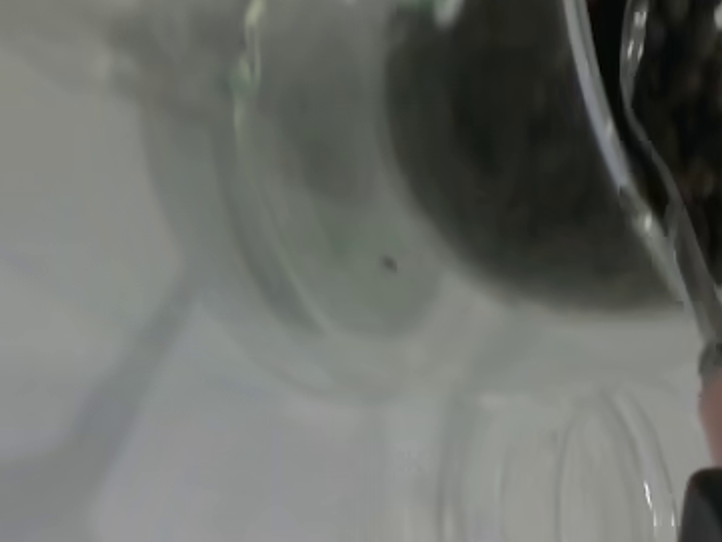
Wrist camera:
Please tell me whether point column 339, row 69 or point column 610, row 53 is farther from the camera.
Point column 339, row 69 sits farther back.
Note to self: check how much farther point column 462, row 412 is from the camera than point column 3, row 29.
My estimate is 7.7 centimetres.
Tell me the distance between point column 422, row 452 and point column 3, row 29.
That's roughly 12.0 centimetres.
I want to know how far point column 574, row 151 is from the camera.
Roughly 19.5 centimetres from the viewpoint.
Point column 422, row 452 or point column 43, row 326, farther from camera?
Farther: point column 422, row 452
What's the length of the vector from point column 610, row 53 to point column 574, row 151?
The distance is about 1.9 centimetres.
Quick check: how far is point column 43, row 326 from point column 339, row 69?
They're about 9.3 centimetres apart.
